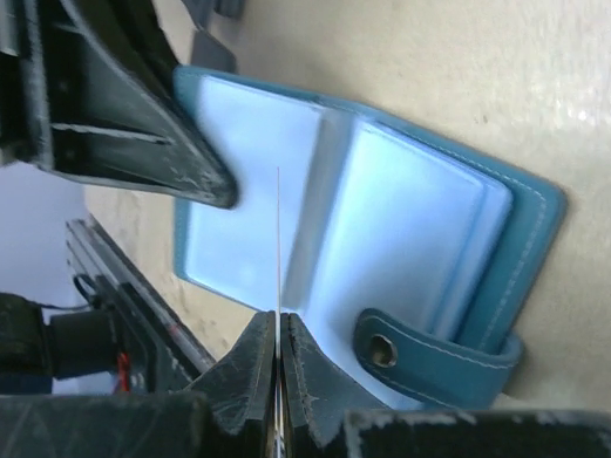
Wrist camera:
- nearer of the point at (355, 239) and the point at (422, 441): point at (422, 441)
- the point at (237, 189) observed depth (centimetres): 20.9
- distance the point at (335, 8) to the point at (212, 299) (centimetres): 19.4
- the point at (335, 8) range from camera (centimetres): 20.3
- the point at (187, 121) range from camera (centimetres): 20.3
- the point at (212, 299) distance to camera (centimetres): 32.5
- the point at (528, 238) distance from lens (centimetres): 13.5
